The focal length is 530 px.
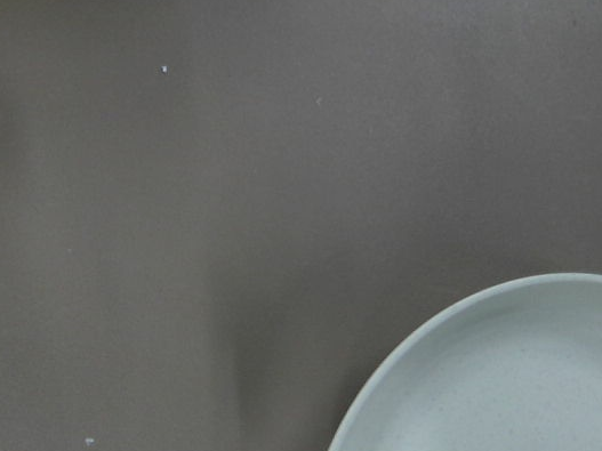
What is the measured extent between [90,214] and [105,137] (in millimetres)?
28

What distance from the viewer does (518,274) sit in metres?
0.215

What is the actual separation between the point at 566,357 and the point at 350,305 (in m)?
0.091

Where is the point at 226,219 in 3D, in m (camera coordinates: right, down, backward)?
(-0.027, -0.002, -0.196)

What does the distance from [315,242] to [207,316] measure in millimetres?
48

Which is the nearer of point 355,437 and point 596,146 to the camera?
point 355,437

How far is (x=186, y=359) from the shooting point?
0.185 m

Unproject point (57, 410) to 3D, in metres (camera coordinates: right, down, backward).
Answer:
(-0.081, 0.061, -0.175)

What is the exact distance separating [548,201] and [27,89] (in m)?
0.208

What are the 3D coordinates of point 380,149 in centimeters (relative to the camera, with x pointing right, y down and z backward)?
(3.2, -3.1, -21.3)

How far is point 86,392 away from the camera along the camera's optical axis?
17.7cm

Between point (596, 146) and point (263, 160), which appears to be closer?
point (263, 160)

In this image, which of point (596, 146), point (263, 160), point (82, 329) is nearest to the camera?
point (82, 329)

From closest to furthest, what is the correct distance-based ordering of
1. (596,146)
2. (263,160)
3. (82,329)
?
(82,329) → (263,160) → (596,146)

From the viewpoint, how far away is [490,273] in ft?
0.699

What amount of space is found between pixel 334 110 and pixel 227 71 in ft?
0.144

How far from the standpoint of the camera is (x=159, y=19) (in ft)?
0.668

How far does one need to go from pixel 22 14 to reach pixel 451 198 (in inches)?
6.95

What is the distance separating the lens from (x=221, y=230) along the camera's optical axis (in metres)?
0.195

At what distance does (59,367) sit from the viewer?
0.177 m

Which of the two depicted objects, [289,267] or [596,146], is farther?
[596,146]

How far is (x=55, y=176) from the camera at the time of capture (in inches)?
7.36

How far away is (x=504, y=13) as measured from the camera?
0.770ft
